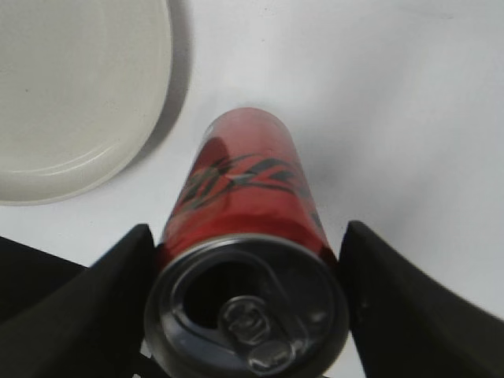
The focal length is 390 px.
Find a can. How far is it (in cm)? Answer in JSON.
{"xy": [246, 302], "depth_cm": 9.8}
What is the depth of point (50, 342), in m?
0.063
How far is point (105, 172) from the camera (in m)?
0.243
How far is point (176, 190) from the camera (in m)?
0.276
